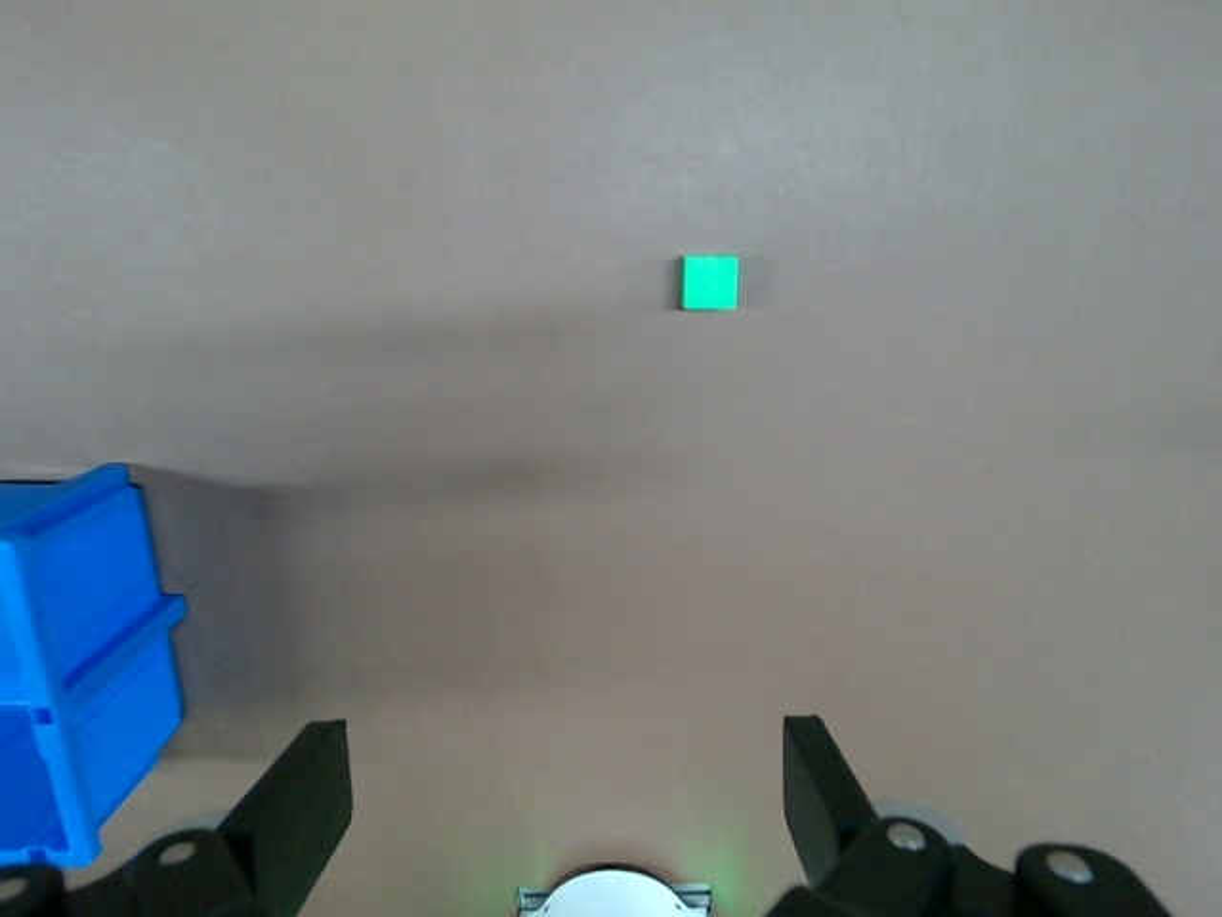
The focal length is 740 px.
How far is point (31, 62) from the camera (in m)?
0.491
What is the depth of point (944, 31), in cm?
47.3
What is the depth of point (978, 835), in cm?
66.6
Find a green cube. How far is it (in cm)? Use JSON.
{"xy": [711, 276], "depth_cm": 50.2}
